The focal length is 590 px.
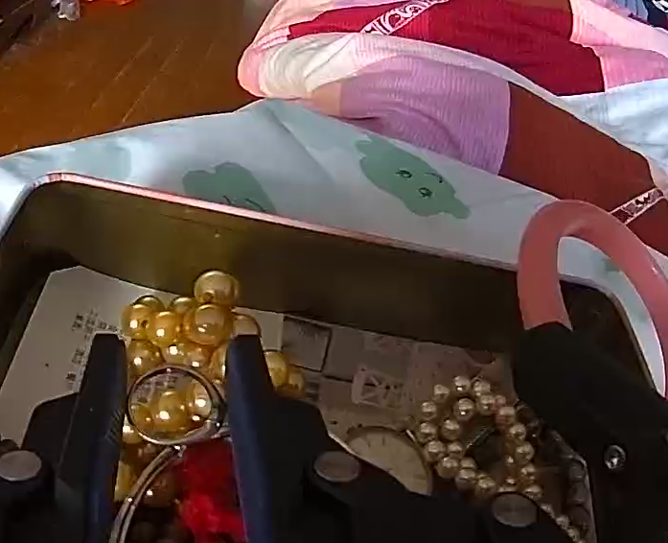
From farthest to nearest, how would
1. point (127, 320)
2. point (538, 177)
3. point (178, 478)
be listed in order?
point (538, 177), point (127, 320), point (178, 478)

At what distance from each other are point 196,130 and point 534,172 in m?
0.293

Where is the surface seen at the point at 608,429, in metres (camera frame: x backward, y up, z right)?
(-0.098, -0.029, 0.052)

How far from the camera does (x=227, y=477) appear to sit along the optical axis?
0.132 metres

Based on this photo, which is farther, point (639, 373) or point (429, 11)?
point (429, 11)

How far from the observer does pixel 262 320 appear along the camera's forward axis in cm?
19.5

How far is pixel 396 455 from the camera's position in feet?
0.577

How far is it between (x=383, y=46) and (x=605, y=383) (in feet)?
1.584

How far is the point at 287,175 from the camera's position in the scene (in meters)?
0.255

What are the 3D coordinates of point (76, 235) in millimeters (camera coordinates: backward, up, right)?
(-167, 10, -78)

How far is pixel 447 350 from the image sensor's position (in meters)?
0.213

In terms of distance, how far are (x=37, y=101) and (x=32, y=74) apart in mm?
152

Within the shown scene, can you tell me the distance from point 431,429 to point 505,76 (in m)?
0.419

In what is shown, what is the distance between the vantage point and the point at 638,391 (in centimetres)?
10.1

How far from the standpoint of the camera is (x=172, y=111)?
1455mm

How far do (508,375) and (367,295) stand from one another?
63 mm

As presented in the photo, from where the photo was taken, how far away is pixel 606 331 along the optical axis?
7.60 inches

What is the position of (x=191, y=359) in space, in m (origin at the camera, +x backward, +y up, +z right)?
(-0.155, -0.024, -0.038)

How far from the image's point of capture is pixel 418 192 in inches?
10.79

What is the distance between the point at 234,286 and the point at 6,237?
66mm

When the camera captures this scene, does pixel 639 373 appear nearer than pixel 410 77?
Yes

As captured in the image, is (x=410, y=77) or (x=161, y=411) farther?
(x=410, y=77)

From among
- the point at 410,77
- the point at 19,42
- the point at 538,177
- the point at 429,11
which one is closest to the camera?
the point at 538,177
